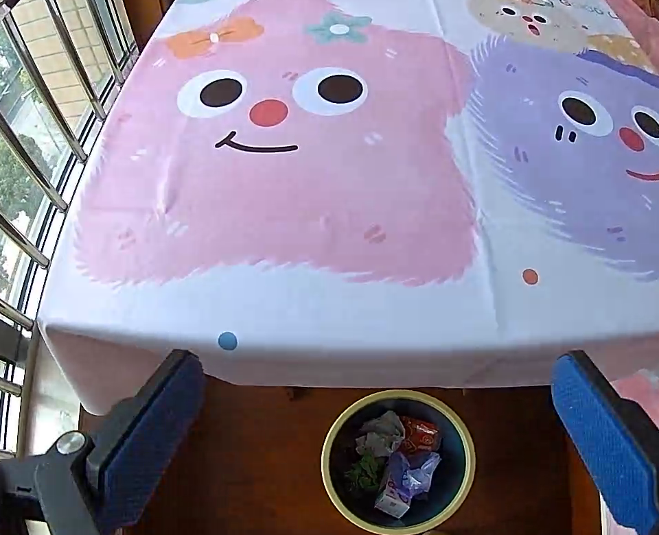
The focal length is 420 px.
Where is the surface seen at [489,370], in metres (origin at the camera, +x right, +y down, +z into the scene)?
(0.112, 0.075, 0.281)

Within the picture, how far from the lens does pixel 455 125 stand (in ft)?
1.118

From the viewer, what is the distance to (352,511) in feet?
1.890

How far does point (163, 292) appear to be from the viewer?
27.7 cm

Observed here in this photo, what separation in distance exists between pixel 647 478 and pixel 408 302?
220 millimetres

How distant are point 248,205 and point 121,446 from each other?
24.7 centimetres

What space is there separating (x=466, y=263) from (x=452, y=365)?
0.072 metres

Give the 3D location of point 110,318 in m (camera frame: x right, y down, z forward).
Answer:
(-0.155, 0.038, 0.269)

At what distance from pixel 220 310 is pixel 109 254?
104mm

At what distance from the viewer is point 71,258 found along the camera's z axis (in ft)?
0.947

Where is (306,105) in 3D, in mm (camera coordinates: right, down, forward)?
(-22, -141, 351)

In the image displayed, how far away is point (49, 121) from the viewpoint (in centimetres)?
62.7

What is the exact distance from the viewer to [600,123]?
1.142ft

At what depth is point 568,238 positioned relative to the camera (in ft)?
0.957

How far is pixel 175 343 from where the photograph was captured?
0.871 ft

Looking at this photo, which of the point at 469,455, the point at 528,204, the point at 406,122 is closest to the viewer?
the point at 528,204

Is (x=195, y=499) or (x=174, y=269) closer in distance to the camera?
(x=174, y=269)

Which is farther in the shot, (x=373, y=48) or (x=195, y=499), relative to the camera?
(x=195, y=499)

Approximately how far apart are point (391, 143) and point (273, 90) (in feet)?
0.404

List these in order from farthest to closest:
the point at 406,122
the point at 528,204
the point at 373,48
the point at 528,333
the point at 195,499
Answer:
the point at 195,499
the point at 373,48
the point at 406,122
the point at 528,204
the point at 528,333

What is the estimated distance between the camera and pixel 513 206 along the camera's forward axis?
305 mm

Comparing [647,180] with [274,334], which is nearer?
[274,334]

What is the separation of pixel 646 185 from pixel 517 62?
0.192 m
